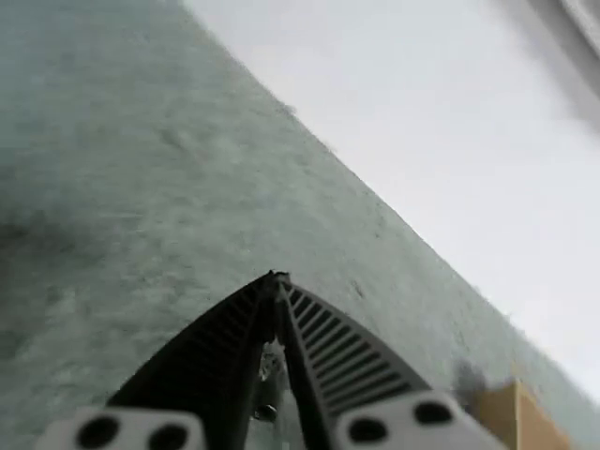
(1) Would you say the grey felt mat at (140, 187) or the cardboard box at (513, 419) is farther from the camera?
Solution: cardboard box
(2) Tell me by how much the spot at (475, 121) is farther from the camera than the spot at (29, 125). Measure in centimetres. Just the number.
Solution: 19.5
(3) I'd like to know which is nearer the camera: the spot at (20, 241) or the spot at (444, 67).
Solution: spot at (20, 241)
